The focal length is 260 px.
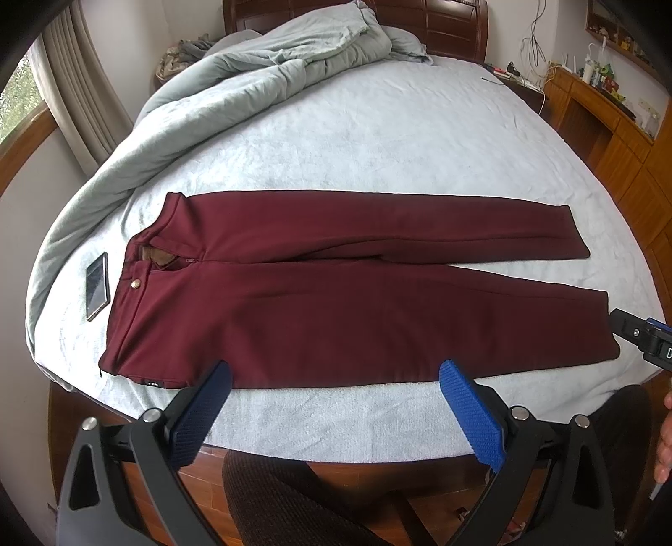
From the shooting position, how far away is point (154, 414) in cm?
6.4

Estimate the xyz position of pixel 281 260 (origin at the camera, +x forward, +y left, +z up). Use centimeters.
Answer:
(37.2, 7.5, 3.8)

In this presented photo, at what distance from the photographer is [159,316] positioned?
32.1 cm

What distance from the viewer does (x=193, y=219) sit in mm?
424

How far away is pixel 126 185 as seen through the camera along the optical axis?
1.555 feet

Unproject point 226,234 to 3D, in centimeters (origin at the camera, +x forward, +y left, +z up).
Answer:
(40.2, 17.8, 8.7)

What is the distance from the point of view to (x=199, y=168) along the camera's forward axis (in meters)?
0.550

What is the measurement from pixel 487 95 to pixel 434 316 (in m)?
1.116

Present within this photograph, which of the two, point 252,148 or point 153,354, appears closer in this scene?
point 153,354

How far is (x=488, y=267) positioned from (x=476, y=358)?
152 mm

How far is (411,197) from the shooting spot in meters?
0.435

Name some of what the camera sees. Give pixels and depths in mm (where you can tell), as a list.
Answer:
- grey duvet (235, 80): 683 mm
- phone (97, 286)
- pale bed sheet (378, 139): 570 mm

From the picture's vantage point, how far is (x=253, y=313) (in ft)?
1.077

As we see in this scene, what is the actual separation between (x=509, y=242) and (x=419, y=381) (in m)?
0.289

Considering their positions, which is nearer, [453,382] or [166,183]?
[453,382]

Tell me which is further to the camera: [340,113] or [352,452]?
[340,113]

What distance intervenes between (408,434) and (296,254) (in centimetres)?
28.5

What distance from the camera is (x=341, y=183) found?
1.571ft
